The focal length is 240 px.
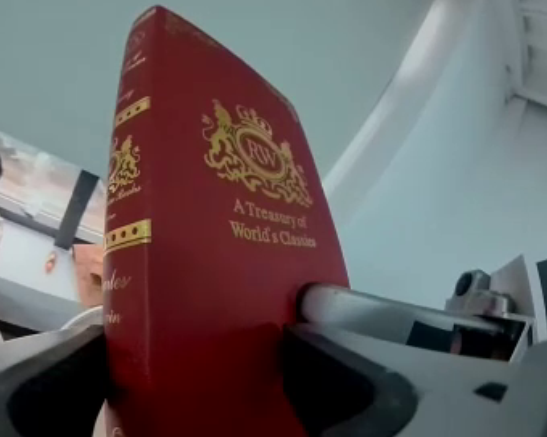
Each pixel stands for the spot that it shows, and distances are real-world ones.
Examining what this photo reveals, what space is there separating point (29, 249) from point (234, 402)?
1018 millimetres

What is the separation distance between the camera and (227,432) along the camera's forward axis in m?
0.069

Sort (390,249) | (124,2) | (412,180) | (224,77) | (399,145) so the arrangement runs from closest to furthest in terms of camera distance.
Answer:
1. (224,77)
2. (124,2)
3. (399,145)
4. (412,180)
5. (390,249)

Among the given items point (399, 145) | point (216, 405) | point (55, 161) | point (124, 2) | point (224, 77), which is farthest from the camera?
point (399, 145)

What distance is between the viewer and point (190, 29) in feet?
0.346

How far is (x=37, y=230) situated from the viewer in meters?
0.679

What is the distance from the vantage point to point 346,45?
0.858 m

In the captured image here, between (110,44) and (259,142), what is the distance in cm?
71.7

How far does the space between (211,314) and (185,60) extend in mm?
110

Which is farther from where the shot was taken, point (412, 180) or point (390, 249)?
point (390, 249)

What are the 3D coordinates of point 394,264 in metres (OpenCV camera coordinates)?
(0.750, 0.276, 1.514)

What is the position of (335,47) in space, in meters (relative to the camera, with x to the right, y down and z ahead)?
(0.270, -0.634, 0.839)

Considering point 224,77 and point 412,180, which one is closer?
point 224,77

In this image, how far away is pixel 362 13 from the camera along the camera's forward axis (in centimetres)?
81.5

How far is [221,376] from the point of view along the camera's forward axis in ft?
0.232

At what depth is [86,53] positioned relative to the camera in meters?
0.455

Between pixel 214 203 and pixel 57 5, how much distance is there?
81.1 cm

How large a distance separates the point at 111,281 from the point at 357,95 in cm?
117.4

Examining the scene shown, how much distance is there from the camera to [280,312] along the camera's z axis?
0.340 feet

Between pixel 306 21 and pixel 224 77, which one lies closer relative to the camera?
pixel 224 77

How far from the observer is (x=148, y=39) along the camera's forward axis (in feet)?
0.282

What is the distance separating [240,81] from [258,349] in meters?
0.132

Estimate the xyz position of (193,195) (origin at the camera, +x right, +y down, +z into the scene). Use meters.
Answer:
(-0.027, -0.008, 0.082)
